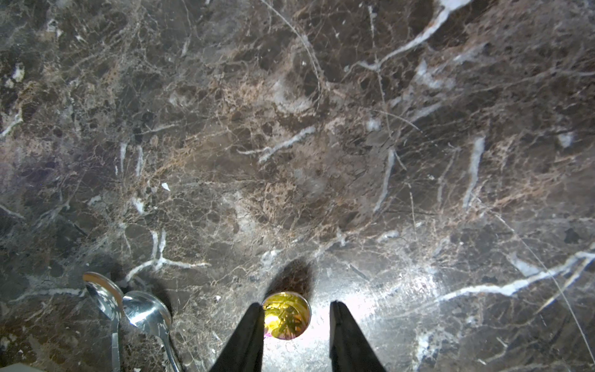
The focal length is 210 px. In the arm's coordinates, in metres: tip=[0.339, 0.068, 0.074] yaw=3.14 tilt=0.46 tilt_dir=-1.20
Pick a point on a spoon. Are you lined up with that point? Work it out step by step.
Spoon: pixel (145, 310)
Where the gripper would land: (310, 260)
Error right in the image ≈ -0.141 m
Error up in the image ≈ -0.048 m
Image right, in the arm's axes = (cos(yaw), sin(yaw)) = (cos(3.14), sin(3.14)) = (-1.000, 0.002)
Image up, in the arm's axes = (-sin(yaw), cos(yaw)) = (-0.002, -1.000)
Move = error right * image right + error up * image up = -0.141 * (-1.000, 0.002) + (-0.048) * (-0.002, -1.000) = (0.141, 0.048) m
Goal = tip + move = (0.339, 0.068) + (0.141, 0.048) = (0.480, 0.116) m
Distance to move = sqrt(0.141^2 + 0.048^2) = 0.149 m
Lined up (within 0.02 m)? 0.149 >= 0.02, so no
